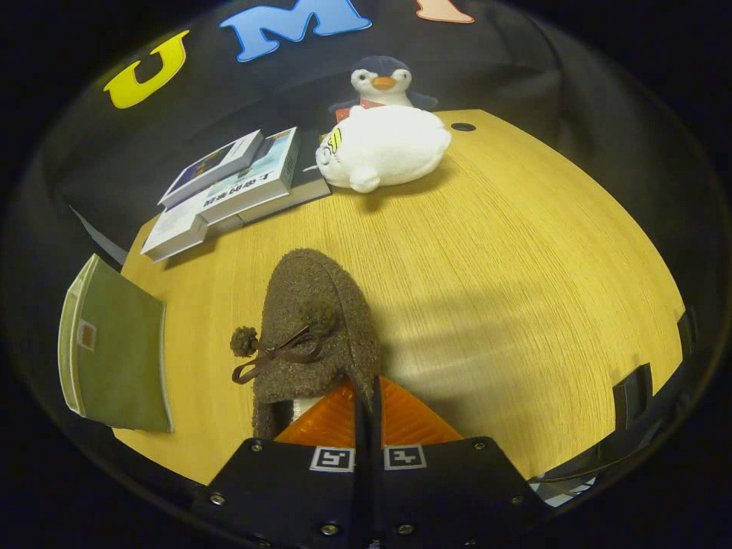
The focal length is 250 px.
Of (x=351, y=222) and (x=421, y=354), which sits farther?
(x=351, y=222)

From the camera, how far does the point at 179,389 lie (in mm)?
249

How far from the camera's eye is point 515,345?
0.197 m

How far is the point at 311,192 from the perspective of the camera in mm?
363

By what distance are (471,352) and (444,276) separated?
0.309 feet

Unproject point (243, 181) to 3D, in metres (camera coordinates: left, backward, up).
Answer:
(0.198, -0.345, 0.175)

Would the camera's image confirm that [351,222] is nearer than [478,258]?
No

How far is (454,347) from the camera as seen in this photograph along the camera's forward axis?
21.2cm

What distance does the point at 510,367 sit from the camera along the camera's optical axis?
0.187 meters

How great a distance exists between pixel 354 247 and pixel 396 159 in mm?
142

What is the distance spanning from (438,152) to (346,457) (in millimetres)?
351

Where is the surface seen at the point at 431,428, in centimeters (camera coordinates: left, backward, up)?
(-2.8, -8.4, -7.4)

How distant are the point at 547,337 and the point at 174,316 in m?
0.514

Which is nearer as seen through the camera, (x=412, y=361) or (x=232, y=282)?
(x=412, y=361)

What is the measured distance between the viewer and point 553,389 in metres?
0.161

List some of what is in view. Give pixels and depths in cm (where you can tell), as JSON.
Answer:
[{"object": "brown fuzzy shoe", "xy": [316, 328], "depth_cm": 14.5}, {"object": "penguin toy", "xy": [383, 82]}, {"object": "white plush seal", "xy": [385, 149], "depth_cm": 28.1}, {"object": "tabletop", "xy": [522, 267], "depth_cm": 23.5}, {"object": "green storage box", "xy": [118, 351]}]

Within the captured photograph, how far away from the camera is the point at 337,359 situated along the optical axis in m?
0.134

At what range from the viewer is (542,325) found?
0.198 m
